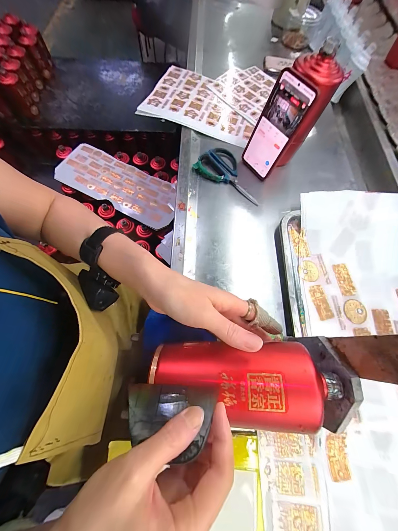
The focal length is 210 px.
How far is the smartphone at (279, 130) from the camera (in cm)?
40.0
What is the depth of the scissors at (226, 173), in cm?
45.0
